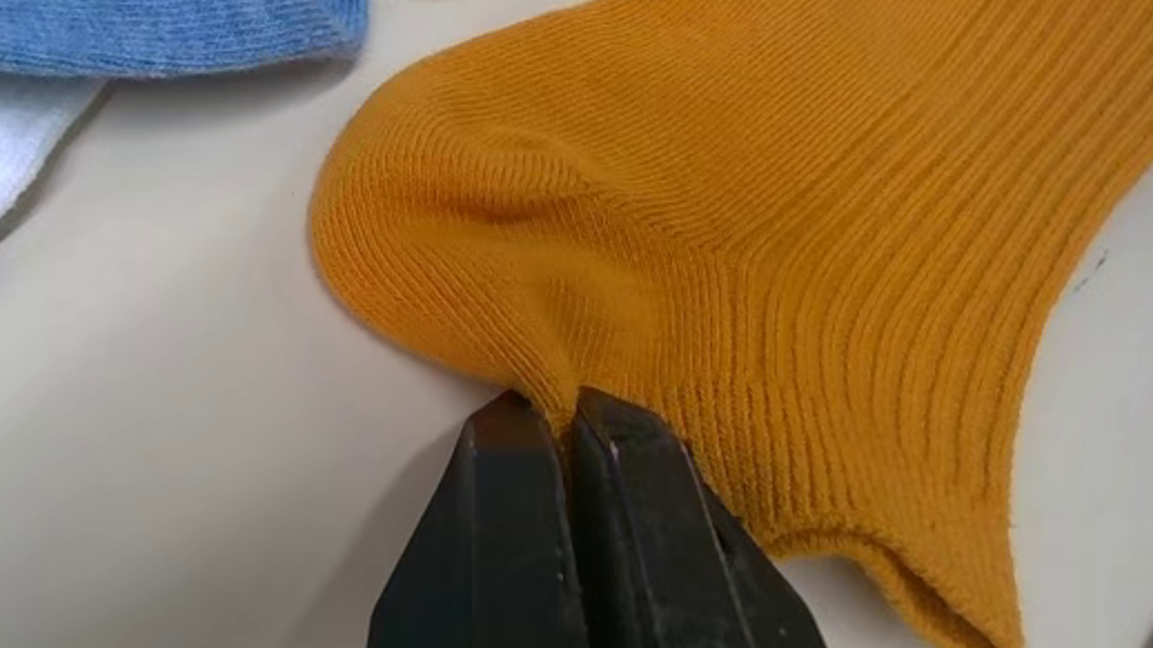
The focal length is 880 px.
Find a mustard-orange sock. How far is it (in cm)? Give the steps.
Location: (780, 192)
Endpoints: (463, 47), (1089, 237)
Span in the image = √((1089 - 463)² + (237 - 47)²) = 654 px
True span ≈ 9.0 cm
Distance = focal length · true span / span in the image = 880 · 9.0 / 654 = 12.1 cm
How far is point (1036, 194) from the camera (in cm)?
12.1
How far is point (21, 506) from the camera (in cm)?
9.4
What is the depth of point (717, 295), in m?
0.106
